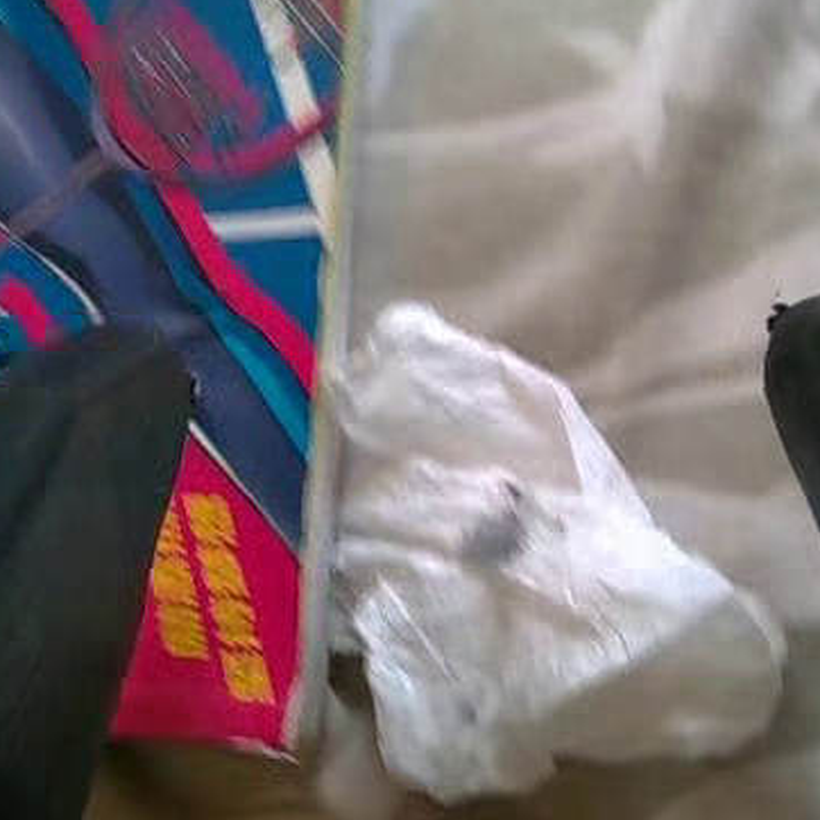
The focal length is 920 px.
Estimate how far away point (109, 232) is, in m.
0.134
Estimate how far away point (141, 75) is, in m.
0.136
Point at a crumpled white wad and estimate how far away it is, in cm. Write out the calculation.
Position in the image: (526, 585)
Endpoints: (510, 349), (586, 759)
Apparent span = sqrt((586 - 510)^2 + (759 - 349)^2) = 417 px
Physical span ≈ 5.4 cm
Distance from the camera = focal length * physical span / apparent span = 920 * 5.4 / 417 = 11.9 cm
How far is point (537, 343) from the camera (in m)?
0.137
